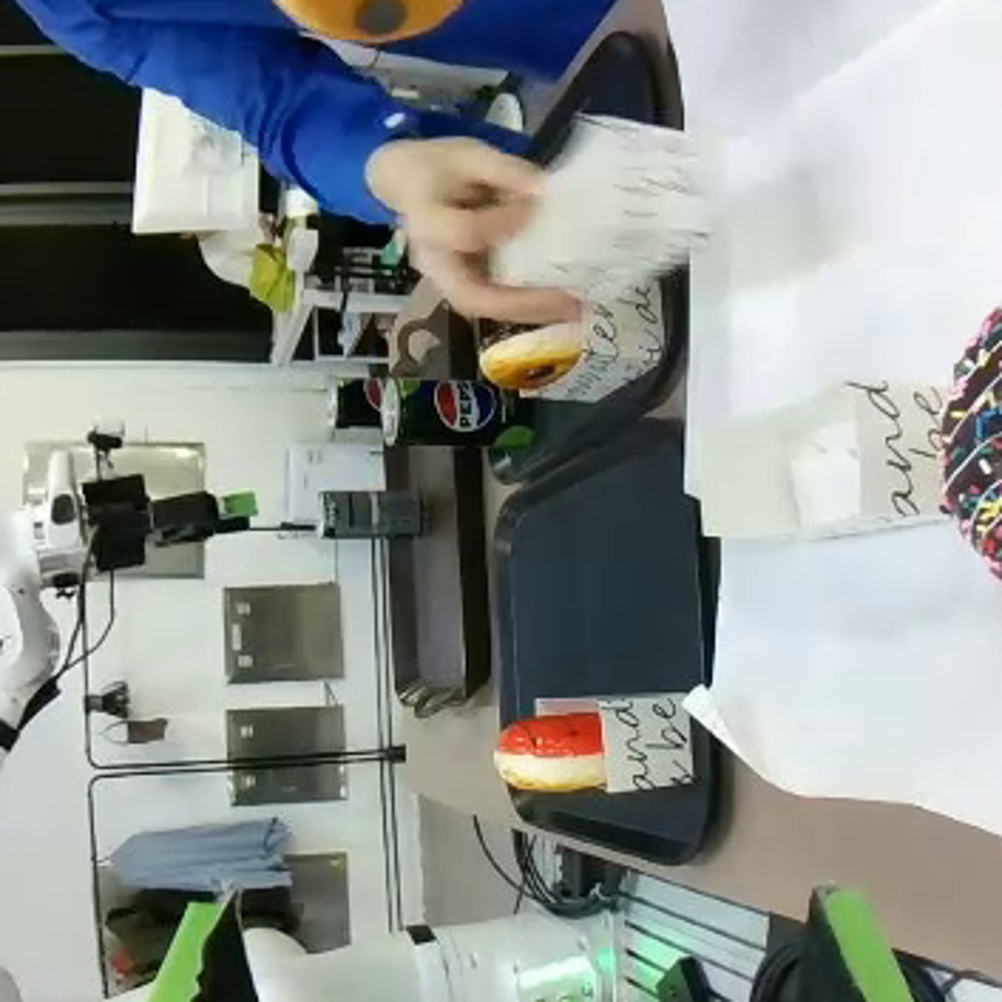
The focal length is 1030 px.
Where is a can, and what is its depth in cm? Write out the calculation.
Location: (421, 410)
Edges: (384, 414), (529, 414)
Apparent size = 529 - 384 = 145 px
Real size ≈ 11.7 cm
Distance = focal length · real size / apparent size = 1030 · 11.7 / 145 = 83.1 cm
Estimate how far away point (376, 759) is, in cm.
439.8
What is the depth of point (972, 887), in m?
0.372
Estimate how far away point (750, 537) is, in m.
0.466
